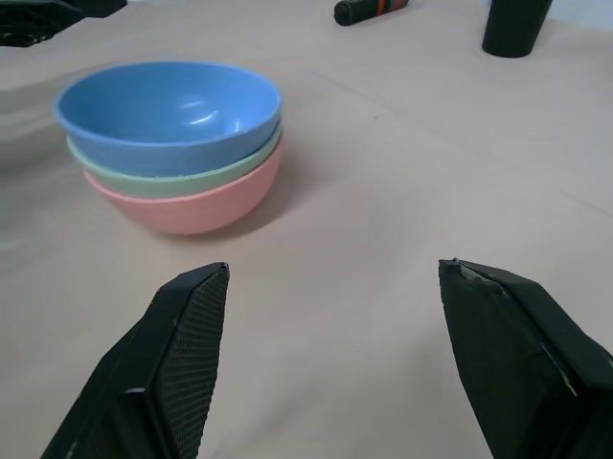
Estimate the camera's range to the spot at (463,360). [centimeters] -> ~8.4 centimetres
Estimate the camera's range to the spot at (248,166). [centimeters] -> ~21.9 centimetres
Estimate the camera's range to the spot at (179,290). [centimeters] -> ~7.6 centimetres
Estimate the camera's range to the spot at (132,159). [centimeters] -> ~19.6 centimetres
